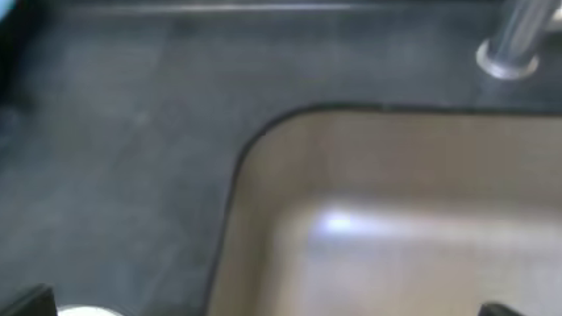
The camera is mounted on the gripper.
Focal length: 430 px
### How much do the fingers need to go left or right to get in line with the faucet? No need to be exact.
0.21 m to the right.

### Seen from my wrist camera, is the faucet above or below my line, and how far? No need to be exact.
0.03 m up.

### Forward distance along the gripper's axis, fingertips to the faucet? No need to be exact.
About 0.26 m.

